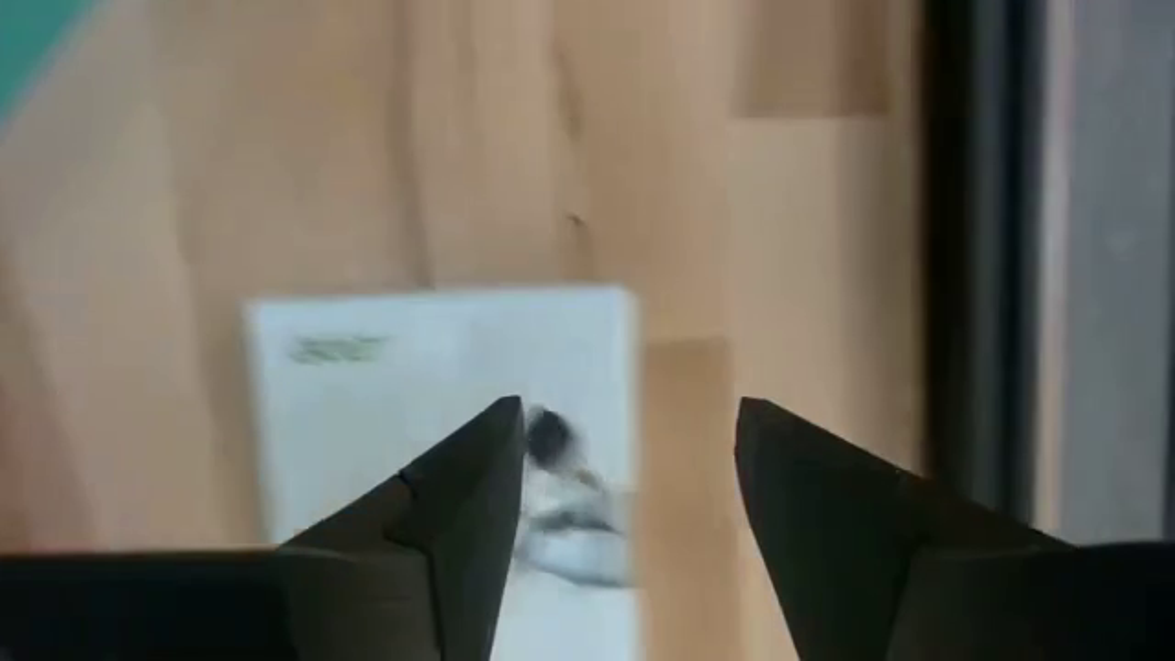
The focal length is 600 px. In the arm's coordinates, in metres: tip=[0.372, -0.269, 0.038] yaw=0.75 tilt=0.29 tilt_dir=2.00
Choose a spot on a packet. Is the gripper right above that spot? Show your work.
Packet: pixel (441, 412)
Spot straight below the gripper: (609, 382)
Gap right in the picture ≈ -0.042 m
Gap up in the picture ≈ -0.007 m
Picture right, in the arm's axes = (cos(yaw), sin(yaw)) = (cos(0.75), sin(0.75)) = (0.732, 0.682)
Picture up, in the arm's axes = (-sin(yaw), cos(yaw)) = (-0.682, 0.732)
Move = gap right * picture right + gap up * picture up = -0.042 * (0.732, 0.682) + (-0.007) * (-0.682, 0.732) = (-0.026, -0.034) m
New position = tip + move = (0.372, -0.269) + (-0.026, -0.034) = (0.346, -0.303) m
Length of the move = sqrt((-0.026)^2 + (-0.034)^2) = 0.043 m
Lined up (within 0.02 m)? 0.043 >= 0.02, so no
